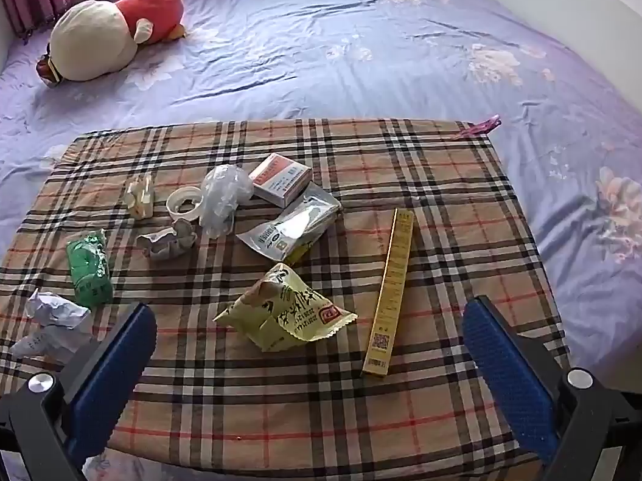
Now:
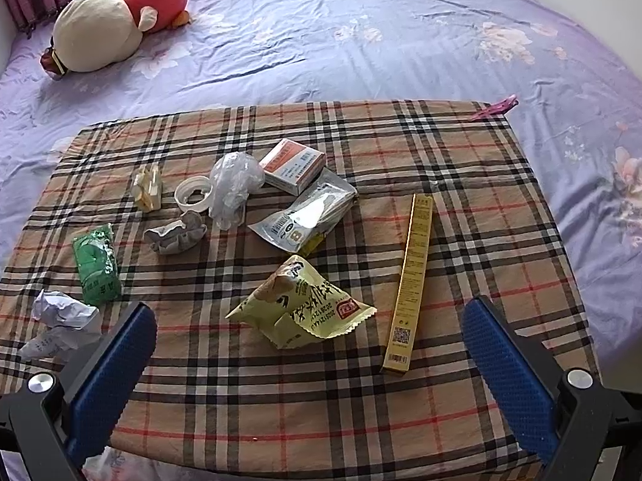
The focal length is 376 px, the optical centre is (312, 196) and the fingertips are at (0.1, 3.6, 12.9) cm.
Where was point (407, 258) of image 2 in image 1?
[388, 268]
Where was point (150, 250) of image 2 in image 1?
[141, 255]
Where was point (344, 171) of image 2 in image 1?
[329, 186]
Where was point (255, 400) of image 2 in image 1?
[240, 400]
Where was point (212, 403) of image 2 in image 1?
[198, 403]
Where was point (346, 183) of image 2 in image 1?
[331, 197]
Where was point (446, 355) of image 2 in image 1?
[424, 361]
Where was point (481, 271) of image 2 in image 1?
[459, 282]
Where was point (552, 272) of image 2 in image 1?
[529, 284]
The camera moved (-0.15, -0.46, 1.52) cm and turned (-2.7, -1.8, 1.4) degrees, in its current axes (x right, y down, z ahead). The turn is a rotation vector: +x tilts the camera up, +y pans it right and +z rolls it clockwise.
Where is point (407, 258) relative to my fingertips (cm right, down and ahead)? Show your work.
Match in image 1: (388, 268)
Lens distortion: too large to triangulate
Estimated depth ≈ 28.0 cm
Right of the camera ≈ 7.3 cm
Down from the camera ≈ 4.7 cm
Offset = (right, down, depth) - fingertips = (7.3, 4.7, 28.0) - (0.1, 3.6, 12.9) = (7.2, 1.1, 15.1) cm
If I closed now, would that point be between the fingertips? no
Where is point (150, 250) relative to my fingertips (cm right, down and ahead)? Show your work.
Match in image 1: (141, 255)
Lens distortion: too large to triangulate
Estimated depth ≈ 31.9 cm
Right of the camera ≈ -14.9 cm
Down from the camera ≈ 4.9 cm
Offset = (right, down, depth) - fingertips = (-14.9, 4.9, 31.9) - (0.1, 3.6, 12.9) = (-15.0, 1.3, 19.0) cm
If I closed now, would that point be between the fingertips? no
